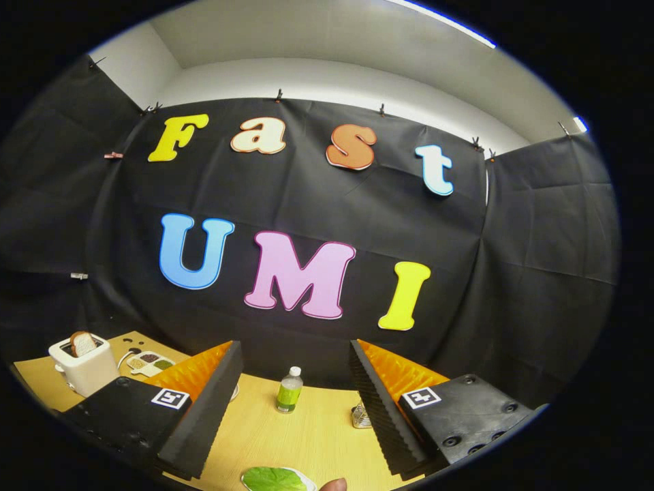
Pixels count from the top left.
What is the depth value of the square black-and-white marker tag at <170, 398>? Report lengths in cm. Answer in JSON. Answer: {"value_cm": 4.5}
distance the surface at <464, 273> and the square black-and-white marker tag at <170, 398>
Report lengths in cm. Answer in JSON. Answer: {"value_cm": 95.7}
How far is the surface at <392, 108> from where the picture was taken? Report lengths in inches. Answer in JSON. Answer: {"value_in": 33.4}
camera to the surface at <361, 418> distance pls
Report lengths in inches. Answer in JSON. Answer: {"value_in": 17.2}
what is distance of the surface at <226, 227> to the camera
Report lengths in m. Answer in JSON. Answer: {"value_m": 0.732}
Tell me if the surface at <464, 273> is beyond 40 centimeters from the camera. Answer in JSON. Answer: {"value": true}
